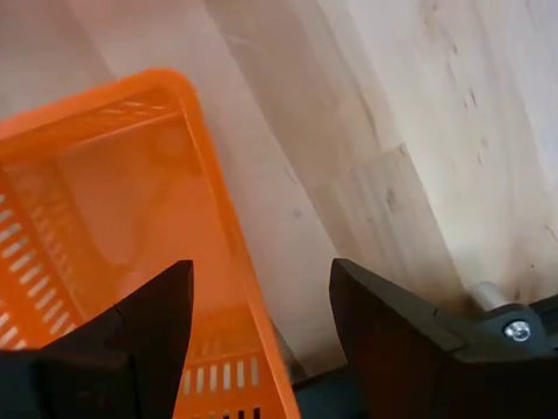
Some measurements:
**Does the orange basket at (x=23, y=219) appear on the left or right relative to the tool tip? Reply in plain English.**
I'm going with left.

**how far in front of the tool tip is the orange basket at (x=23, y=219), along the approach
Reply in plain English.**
59 mm from the fingertips.

